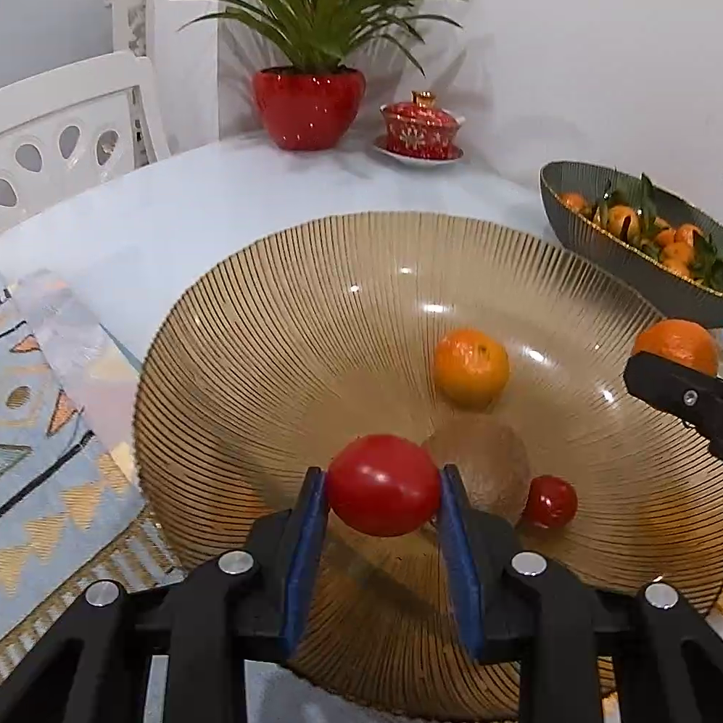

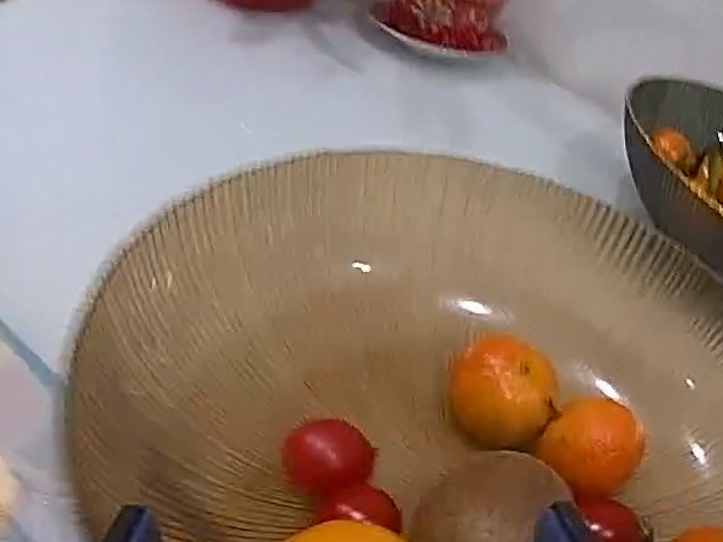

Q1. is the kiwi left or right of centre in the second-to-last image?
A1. right

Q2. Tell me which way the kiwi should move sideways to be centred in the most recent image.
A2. left

